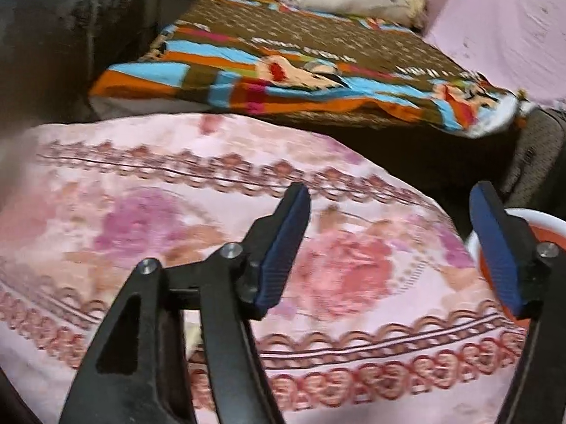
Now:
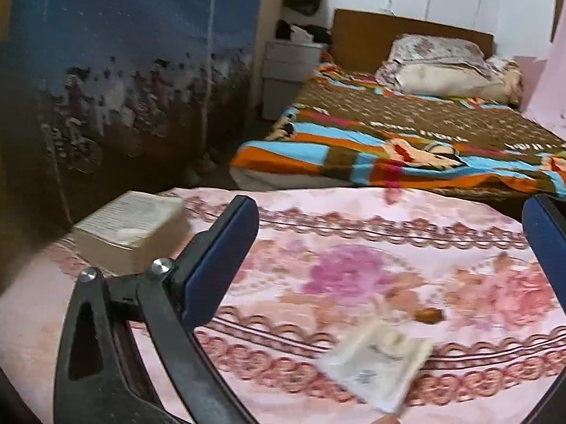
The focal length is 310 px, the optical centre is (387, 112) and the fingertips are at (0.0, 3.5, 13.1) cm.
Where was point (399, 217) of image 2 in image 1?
[209, 151]
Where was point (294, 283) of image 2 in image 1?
[87, 236]
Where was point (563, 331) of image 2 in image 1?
[394, 334]
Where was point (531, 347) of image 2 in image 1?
[343, 351]
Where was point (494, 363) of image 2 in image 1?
[290, 367]
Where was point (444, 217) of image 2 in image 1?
[266, 152]
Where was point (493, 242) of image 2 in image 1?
[322, 190]
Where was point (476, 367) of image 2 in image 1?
[265, 369]
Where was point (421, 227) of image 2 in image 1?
[232, 165]
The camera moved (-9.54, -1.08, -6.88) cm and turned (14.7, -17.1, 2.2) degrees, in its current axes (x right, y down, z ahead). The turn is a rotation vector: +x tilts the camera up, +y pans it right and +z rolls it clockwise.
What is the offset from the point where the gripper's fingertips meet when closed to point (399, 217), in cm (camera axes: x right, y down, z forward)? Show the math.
In image 1: (209, 151)
Lens distortion: too large to triangulate
Depth by eye ≈ 33.9 cm
Right of the camera ≈ 1.4 cm
Down from the camera ≈ 11.9 cm
Offset = (right, down, depth) − fingertips = (1.4, 11.9, 33.9) − (0.0, 3.5, 13.1) = (1.4, 8.4, 20.8) cm
If I closed now, would that point be between the fingertips? no
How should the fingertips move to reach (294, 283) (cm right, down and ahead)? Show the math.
In image 1: (87, 236)
Lens distortion: too large to triangulate
Depth by eye ≈ 23.1 cm
Right of the camera ≈ -8.1 cm
Down from the camera ≈ 14.9 cm
Offset = (right, down, depth) − fingertips = (-8.1, 14.9, 23.1) − (0.0, 3.5, 13.1) = (-8.1, 11.4, 10.0) cm
If I closed now, would that point be between the fingertips? no
